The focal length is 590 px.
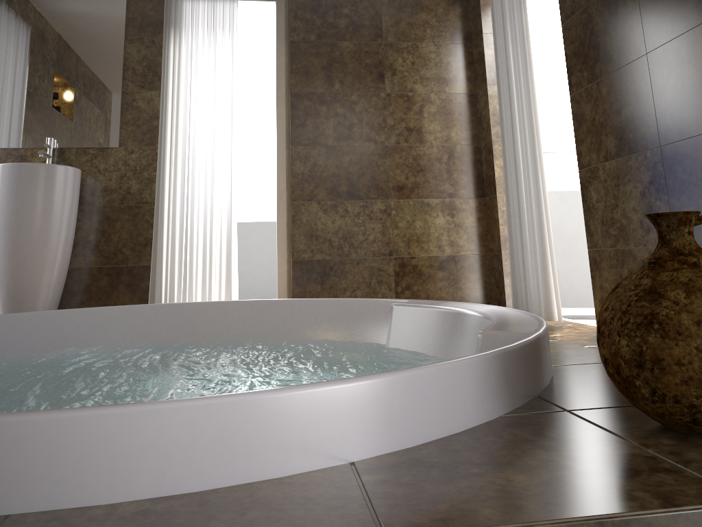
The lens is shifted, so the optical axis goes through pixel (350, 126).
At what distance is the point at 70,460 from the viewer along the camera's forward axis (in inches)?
22.5

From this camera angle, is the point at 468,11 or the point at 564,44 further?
the point at 468,11

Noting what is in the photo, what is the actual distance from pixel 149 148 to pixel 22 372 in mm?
2190

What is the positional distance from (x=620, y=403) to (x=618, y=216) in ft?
5.56

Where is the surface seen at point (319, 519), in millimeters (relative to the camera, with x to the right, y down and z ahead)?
(-28, 344, 521)

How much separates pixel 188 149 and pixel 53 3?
4.24 feet

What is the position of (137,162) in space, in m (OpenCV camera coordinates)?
(-1.31, 0.22, 3.63)

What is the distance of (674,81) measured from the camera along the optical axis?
2.09 metres

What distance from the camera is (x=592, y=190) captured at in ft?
8.59

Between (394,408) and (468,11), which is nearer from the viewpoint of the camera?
(394,408)

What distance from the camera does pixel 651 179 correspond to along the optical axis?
7.27ft

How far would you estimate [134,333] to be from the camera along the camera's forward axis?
2.10 m

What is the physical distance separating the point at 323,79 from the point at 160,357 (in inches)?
94.5

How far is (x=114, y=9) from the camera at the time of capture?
12.5ft

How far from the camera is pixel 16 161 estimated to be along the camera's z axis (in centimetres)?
354

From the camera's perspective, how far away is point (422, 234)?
3783 mm

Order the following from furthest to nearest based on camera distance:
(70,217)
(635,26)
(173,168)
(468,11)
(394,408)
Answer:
1. (468,11)
2. (173,168)
3. (70,217)
4. (635,26)
5. (394,408)

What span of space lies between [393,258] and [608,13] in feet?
6.46

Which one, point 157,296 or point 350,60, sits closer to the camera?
point 157,296

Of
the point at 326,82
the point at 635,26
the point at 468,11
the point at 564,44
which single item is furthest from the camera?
the point at 468,11

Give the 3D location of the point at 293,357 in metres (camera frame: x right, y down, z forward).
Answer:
(-0.16, 0.65, 1.68)

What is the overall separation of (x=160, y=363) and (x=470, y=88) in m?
2.89

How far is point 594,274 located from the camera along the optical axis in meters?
2.61
